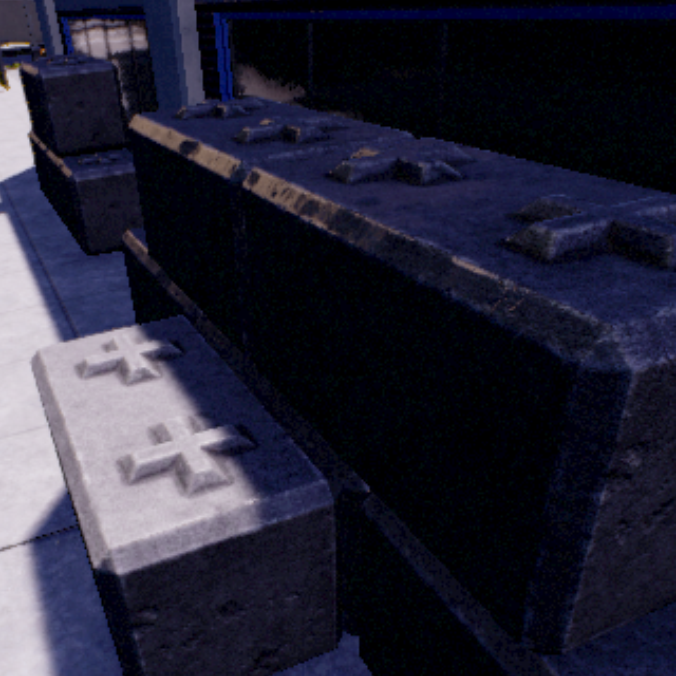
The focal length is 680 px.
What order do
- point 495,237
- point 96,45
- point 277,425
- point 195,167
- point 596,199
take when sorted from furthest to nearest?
point 96,45 → point 195,167 → point 277,425 → point 596,199 → point 495,237

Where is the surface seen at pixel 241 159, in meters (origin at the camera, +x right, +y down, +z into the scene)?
(-0.44, -0.76, 3.06)

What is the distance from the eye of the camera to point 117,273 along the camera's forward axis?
7645mm

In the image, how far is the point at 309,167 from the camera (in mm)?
2849

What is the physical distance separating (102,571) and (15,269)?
6.64 metres

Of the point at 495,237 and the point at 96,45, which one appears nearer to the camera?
the point at 495,237

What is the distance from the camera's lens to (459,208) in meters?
2.25

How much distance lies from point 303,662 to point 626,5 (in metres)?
2.82

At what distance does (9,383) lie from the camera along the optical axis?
5.35 m

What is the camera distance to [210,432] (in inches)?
111

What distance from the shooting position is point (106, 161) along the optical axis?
8.14m

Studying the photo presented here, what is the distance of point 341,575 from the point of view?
9.34ft

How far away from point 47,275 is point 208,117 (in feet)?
14.3

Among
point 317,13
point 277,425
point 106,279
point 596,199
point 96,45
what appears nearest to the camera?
point 596,199

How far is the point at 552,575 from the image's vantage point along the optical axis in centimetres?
168

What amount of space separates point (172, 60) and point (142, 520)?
17.7 feet

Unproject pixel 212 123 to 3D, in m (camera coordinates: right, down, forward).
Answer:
(-0.74, -1.19, 3.98)

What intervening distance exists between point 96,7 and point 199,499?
30.7ft

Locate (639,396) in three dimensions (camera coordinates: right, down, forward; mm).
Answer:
(607, 131, 1467)

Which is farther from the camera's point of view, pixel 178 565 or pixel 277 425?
pixel 277 425

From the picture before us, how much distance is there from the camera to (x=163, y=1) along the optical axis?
6.42 m

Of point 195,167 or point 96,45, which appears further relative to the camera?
point 96,45

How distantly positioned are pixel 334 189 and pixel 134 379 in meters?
1.48
